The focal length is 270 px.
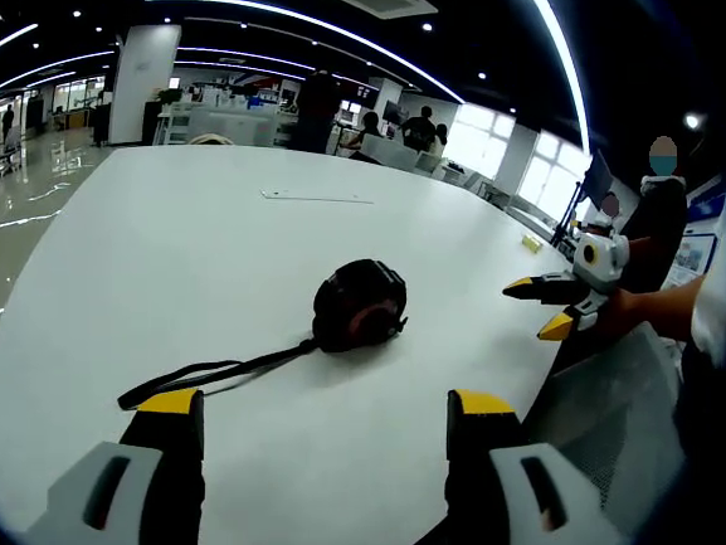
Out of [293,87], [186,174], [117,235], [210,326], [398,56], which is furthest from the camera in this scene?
[293,87]

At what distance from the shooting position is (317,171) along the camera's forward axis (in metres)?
0.831

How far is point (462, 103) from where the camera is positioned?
5.547m

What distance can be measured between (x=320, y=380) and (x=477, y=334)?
0.246 meters

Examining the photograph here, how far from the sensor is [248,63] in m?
4.484

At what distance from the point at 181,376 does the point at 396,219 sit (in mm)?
584

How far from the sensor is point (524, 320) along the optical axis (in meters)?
0.444

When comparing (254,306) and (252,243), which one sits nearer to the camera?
(254,306)

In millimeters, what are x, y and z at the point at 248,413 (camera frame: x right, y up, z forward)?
(-84, -107, 166)

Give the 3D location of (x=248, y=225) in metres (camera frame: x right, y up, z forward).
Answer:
(-0.183, 0.076, 0.396)

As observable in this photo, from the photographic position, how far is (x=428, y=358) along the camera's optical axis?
0.929 ft

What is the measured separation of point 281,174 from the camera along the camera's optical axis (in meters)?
0.692

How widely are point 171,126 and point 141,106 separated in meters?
2.078

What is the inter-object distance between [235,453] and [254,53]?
693.2 cm

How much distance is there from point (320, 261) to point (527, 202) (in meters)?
5.910

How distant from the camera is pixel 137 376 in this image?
14.2cm

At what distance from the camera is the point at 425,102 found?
6.274 metres

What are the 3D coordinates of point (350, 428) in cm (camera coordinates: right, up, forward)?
(-0.8, -12.4, 18.6)

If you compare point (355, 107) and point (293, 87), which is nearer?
point (355, 107)

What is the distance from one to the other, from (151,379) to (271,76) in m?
7.118

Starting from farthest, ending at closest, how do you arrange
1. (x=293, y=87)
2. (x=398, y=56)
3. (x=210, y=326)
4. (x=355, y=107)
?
(x=293, y=87)
(x=398, y=56)
(x=355, y=107)
(x=210, y=326)

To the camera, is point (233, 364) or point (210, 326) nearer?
point (233, 364)

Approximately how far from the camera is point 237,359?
202mm
